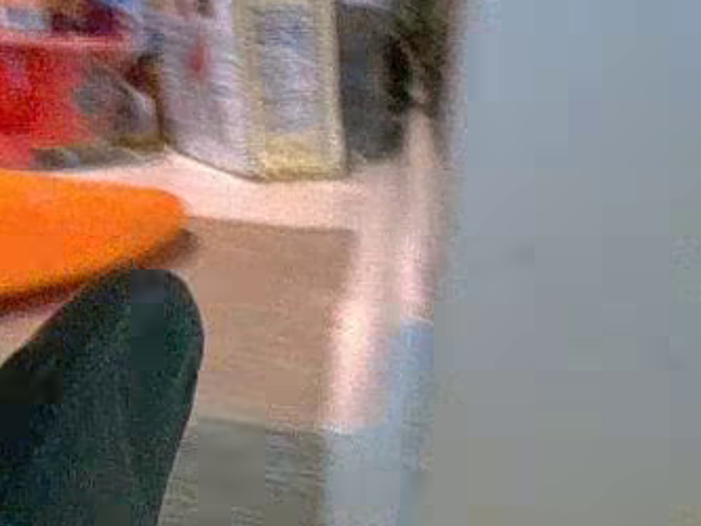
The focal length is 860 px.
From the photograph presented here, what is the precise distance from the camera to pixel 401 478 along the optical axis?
0.251 m

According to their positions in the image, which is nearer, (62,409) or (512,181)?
(62,409)

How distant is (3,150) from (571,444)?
43.4 cm

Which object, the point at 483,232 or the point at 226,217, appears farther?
the point at 226,217

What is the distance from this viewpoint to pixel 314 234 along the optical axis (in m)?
0.447

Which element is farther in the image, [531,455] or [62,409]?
[531,455]

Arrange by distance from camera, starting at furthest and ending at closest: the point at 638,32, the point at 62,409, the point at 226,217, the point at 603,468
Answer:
the point at 226,217
the point at 603,468
the point at 638,32
the point at 62,409

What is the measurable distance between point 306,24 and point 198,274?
0.260 m

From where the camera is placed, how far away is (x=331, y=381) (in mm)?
276

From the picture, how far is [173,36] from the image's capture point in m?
0.624

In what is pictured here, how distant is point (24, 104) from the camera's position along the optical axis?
1.779ft

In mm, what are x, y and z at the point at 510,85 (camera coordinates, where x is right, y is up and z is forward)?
(42, 46, 218)

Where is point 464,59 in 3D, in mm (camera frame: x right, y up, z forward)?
(30, 53, 221)

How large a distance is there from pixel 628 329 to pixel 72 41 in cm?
42.5

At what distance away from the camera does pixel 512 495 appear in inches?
9.85

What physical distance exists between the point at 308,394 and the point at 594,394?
0.086 m

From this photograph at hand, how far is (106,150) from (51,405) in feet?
1.800

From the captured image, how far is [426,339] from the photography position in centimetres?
23.9

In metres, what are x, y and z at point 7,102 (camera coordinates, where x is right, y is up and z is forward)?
(-0.211, 0.099, 0.541)

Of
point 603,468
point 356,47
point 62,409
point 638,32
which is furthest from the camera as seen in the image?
point 356,47

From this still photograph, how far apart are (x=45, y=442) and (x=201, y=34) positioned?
549 mm

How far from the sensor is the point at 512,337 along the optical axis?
237 millimetres

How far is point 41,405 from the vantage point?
7.0 cm
